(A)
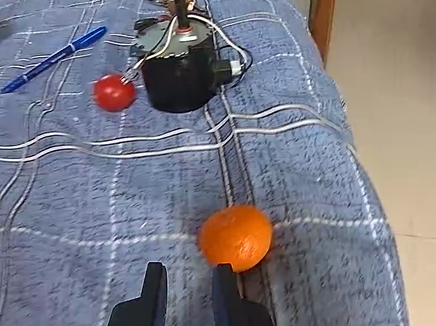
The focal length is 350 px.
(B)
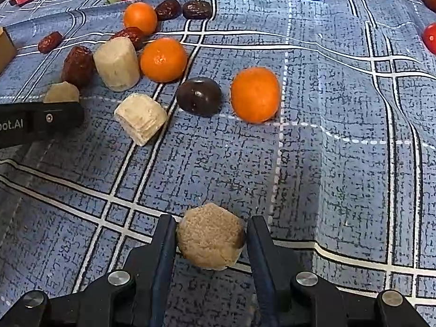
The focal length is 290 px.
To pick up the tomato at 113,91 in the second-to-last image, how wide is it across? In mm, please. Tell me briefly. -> 35 millimetres, roughly.
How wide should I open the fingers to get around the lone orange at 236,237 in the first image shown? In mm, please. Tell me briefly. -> Maybe 37 millimetres.
